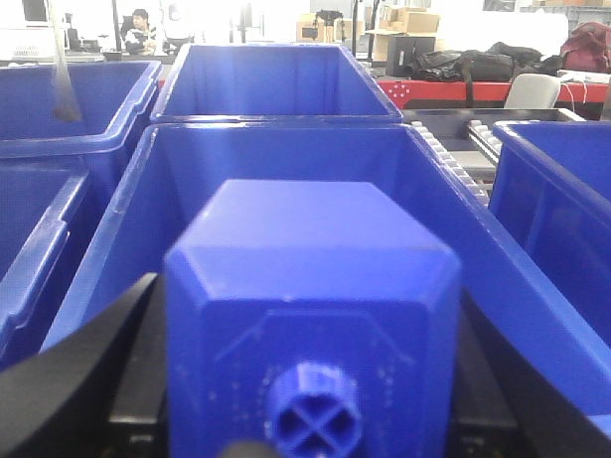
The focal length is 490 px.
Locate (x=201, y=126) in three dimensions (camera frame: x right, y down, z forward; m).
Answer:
(-0.135, -0.133, 0.627)

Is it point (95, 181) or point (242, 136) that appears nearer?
point (95, 181)

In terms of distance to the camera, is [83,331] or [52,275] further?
[52,275]

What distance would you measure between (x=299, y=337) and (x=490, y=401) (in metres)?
0.034

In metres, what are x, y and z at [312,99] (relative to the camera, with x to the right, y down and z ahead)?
(0.016, -0.288, 1.083)

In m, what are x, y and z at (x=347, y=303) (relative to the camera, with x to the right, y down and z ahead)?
(0.006, 0.010, 0.066)

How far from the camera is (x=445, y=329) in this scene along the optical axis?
0.233 ft

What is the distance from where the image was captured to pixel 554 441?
0.223ft

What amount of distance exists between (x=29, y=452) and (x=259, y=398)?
2.8 cm

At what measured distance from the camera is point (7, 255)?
0.543 m

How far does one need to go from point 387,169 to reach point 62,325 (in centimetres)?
47.7

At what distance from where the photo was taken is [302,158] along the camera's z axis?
2.164 feet

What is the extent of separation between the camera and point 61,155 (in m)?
0.516

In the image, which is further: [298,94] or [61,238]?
[298,94]

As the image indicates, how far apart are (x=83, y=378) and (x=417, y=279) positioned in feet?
0.163

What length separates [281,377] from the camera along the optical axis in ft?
0.223

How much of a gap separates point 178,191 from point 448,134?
0.809 m

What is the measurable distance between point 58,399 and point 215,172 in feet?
1.971

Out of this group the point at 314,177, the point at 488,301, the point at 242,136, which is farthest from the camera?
the point at 314,177

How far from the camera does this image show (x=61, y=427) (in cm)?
6.4

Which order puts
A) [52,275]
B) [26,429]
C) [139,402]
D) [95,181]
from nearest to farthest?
[26,429] → [139,402] → [52,275] → [95,181]

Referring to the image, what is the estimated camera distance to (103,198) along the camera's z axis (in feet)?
1.763

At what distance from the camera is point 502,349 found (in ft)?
0.294
